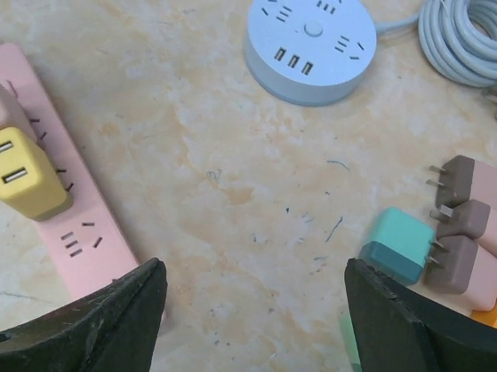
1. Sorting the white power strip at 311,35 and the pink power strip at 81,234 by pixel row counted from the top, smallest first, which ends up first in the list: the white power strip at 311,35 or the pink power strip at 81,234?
the white power strip
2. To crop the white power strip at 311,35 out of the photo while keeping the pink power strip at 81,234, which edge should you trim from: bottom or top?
top
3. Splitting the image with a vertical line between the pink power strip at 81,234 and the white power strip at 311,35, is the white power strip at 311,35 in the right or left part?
right
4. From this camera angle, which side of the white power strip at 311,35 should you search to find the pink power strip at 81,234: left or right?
left
